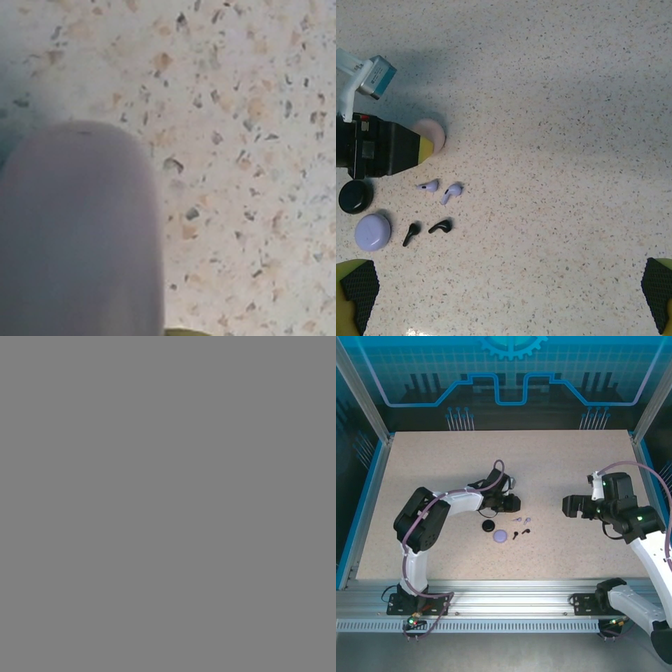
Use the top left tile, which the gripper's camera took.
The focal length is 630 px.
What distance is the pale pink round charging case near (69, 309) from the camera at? 0.06 m
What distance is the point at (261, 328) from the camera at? 0.14 m
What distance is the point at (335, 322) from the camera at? 0.15 m
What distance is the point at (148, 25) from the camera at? 0.11 m
